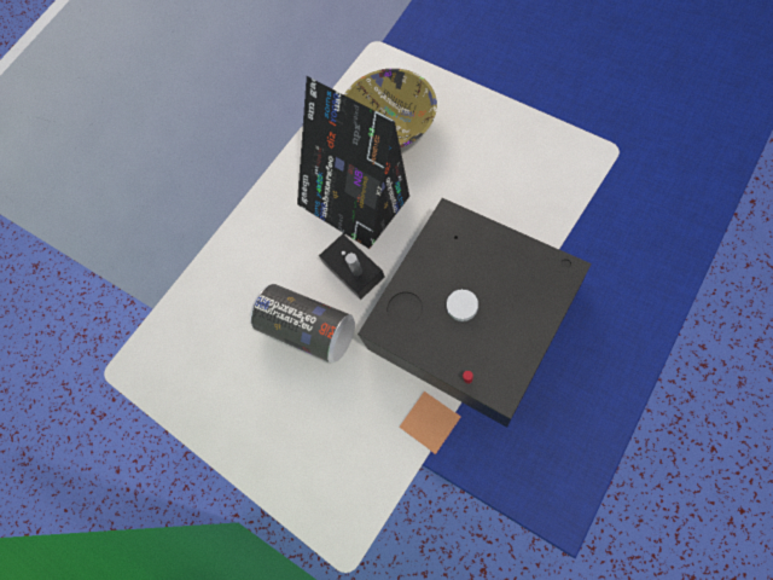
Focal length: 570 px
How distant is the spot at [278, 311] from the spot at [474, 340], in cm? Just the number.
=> 24.4
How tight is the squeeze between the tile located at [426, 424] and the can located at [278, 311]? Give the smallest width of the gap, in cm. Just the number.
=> 11.0
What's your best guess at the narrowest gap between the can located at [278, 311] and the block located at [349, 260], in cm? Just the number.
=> 3.2
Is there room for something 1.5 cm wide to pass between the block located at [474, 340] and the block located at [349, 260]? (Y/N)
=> Y
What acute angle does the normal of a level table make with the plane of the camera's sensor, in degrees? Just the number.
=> 68
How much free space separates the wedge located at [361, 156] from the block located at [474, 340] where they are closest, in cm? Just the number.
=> 6.6
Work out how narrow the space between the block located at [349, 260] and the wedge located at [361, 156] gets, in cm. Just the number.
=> 0.7
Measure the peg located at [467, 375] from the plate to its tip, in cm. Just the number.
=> 1.9
